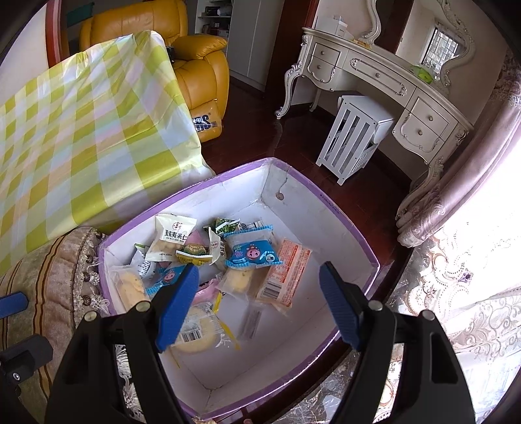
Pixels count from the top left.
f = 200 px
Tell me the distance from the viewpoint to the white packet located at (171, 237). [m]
0.265

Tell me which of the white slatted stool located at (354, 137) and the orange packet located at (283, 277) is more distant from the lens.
white slatted stool

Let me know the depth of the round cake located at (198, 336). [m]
0.218

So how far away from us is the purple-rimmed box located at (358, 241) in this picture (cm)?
26.6

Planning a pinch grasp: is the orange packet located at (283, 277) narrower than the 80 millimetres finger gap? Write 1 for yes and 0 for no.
1

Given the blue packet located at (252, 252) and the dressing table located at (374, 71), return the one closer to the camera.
blue packet

